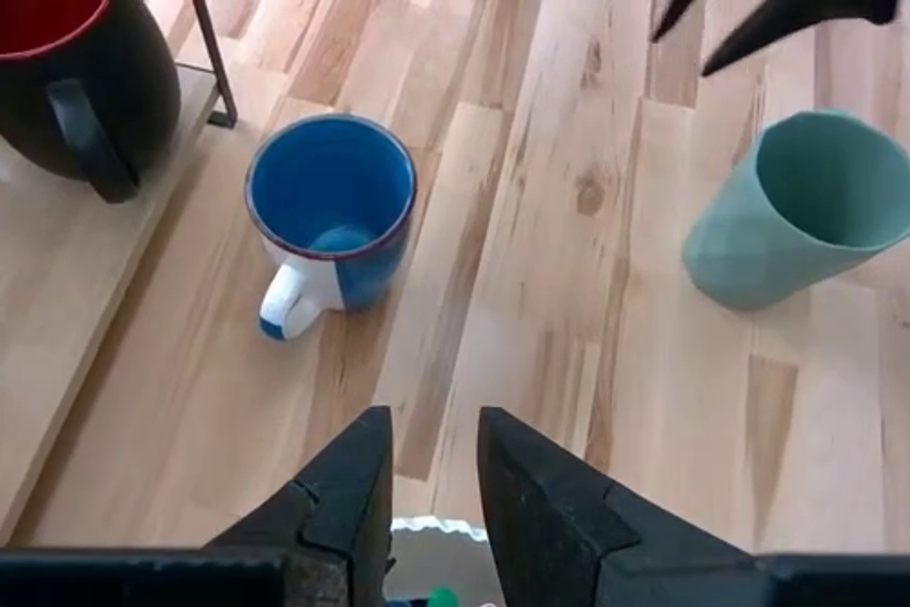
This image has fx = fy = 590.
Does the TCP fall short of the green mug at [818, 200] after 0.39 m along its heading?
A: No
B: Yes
A
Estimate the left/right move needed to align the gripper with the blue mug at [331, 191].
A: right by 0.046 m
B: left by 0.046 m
B
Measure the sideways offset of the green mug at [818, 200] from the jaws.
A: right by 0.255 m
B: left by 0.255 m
A
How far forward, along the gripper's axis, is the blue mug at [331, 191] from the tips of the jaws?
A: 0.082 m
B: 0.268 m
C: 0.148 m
B
